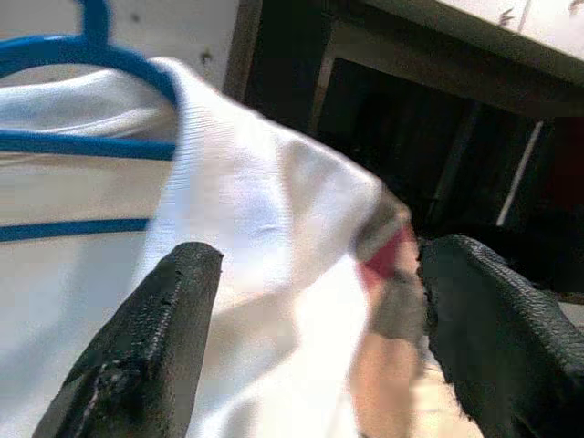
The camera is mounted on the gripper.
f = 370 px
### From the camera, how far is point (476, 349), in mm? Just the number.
75

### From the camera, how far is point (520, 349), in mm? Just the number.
65

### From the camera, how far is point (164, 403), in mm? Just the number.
64

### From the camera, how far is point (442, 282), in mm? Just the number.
92

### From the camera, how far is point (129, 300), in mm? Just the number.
72

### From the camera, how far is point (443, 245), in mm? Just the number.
93

